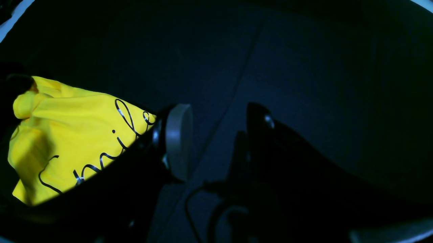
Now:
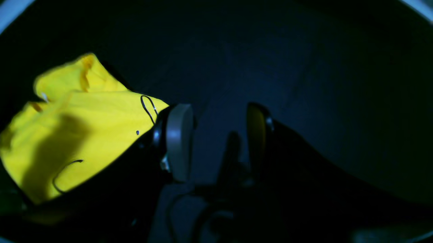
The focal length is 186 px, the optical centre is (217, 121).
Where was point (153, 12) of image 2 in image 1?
[107, 26]
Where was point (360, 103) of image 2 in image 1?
[298, 71]
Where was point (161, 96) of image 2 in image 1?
[125, 98]
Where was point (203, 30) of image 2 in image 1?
[155, 34]
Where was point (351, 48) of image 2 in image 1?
[285, 27]
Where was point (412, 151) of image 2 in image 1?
[347, 102]
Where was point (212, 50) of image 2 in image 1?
[165, 50]
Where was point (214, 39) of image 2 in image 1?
[166, 40]
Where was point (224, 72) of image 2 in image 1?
[179, 67]
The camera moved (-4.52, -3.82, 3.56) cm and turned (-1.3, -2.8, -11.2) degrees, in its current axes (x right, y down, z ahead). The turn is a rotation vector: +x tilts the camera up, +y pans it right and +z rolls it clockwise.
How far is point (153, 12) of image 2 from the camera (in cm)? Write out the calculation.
Same point in image 1: (107, 26)
Lens distortion: small
Without the rotation = (107, 26) rotated by (1.3, 2.8, 11.2) degrees = (138, 5)
Shift in x = 138 - 153 = -15 px
Pixels from centre = 138 - 217 = -79 px
Depth = (focal length · move right - pixels from centre · move ahead) / shift = (186 · (-4.52) - (-79) · 3.56) / (-15) = (-840.72 - (-281.24)) / (-15) = -559.48 / (-15) = 37.3 cm
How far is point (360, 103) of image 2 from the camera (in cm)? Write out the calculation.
Same point in image 1: (298, 71)
Lens distortion: small
Without the rotation = (298, 71) rotated by (1.3, 2.8, 11.2) degrees = (318, 83)
Shift in x = 318 - 360 = -42 px
Pixels from centre = 318 - 217 = 101 px
Depth = (focal length · move right - pixels from centre · move ahead) / shift = (186 · (-4.52) - 101 · 3.56) / (-42) = (-840.72 - 359.56) / (-42) = -1200.28 / (-42) = 28.6 cm
